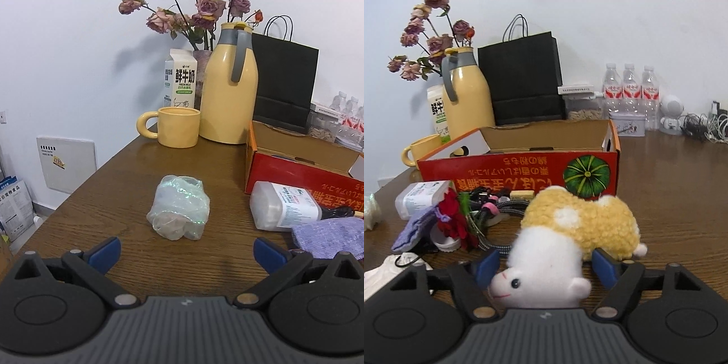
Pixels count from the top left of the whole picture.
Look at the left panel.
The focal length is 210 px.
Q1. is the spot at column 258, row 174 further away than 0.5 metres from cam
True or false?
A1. false

